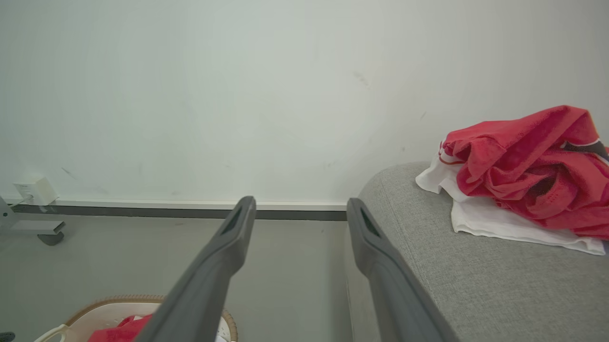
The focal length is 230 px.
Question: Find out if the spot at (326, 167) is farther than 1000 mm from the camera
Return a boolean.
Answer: False

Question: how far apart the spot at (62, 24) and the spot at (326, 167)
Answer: Roughly 710 mm in a straight line.

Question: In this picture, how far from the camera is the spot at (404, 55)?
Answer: The spot at (404, 55) sits about 491 mm away.

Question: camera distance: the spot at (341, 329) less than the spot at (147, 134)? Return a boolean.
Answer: True

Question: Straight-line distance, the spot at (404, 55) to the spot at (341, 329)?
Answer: Just about 604 mm.

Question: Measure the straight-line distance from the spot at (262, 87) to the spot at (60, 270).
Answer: Close to 754 mm.

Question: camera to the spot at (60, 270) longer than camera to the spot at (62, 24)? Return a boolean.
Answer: True

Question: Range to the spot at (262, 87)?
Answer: Looks like 546 mm.

